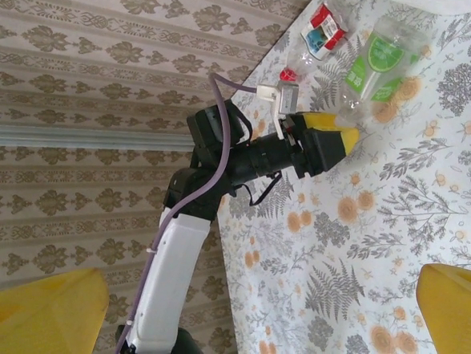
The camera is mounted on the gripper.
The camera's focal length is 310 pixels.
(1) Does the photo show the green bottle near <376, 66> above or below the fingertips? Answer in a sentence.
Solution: The green bottle near <376, 66> appears above the fingertips in the photo.
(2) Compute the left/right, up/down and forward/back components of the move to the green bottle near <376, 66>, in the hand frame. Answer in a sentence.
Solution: Move the gripper 154 mm to the right, 13 mm up and 345 mm forward.
